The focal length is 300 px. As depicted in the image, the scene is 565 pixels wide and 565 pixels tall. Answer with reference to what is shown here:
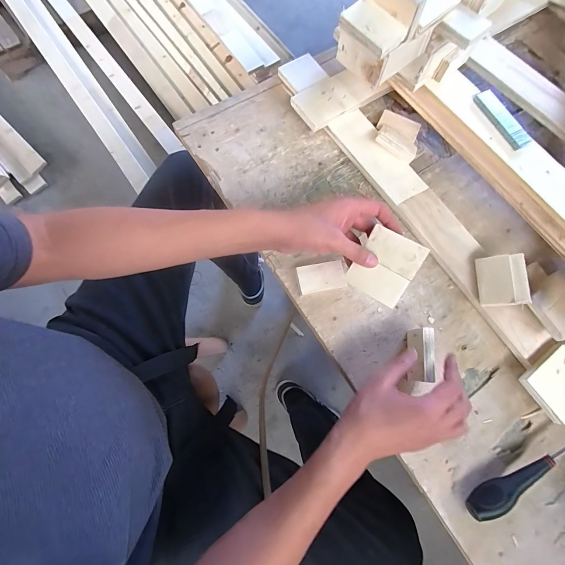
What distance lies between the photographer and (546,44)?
2.222ft

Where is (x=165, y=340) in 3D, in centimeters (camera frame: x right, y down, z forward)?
(-20.3, 10.0, 51.7)

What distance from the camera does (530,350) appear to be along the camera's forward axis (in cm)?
44.9

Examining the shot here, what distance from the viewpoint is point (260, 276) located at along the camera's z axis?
1.178 meters

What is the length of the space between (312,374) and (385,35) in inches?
40.49

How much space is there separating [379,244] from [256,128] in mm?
375

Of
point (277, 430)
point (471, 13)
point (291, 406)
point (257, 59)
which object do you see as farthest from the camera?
point (257, 59)

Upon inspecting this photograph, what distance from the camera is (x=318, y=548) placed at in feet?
1.615

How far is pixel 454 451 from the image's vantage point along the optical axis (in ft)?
1.378

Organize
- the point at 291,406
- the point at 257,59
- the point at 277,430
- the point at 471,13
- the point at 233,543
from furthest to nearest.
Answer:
the point at 257,59, the point at 277,430, the point at 291,406, the point at 471,13, the point at 233,543

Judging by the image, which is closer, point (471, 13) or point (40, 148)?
point (471, 13)

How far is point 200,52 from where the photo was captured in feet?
4.857

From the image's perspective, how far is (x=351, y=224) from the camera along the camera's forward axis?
1.394ft

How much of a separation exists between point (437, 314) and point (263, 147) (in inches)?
17.25

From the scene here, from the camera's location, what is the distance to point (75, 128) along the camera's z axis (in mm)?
1518

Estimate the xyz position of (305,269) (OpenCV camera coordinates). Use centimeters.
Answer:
(3.7, -2.1, 47.9)

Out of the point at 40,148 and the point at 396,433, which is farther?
the point at 40,148

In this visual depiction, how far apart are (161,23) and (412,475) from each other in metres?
2.063

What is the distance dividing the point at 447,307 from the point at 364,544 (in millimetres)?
397

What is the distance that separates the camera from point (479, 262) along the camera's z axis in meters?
0.476

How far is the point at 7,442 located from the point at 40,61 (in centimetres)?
196.1

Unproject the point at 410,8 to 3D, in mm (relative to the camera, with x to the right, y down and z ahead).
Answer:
(156, -333, 364)

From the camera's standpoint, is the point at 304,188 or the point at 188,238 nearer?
the point at 188,238
